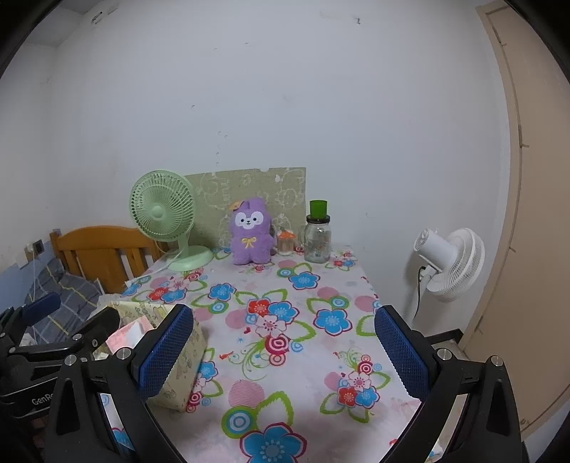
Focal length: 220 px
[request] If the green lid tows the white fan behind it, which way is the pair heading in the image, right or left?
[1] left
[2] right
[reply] [1] left
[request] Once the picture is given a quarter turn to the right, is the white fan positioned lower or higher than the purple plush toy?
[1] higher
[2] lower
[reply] [2] lower
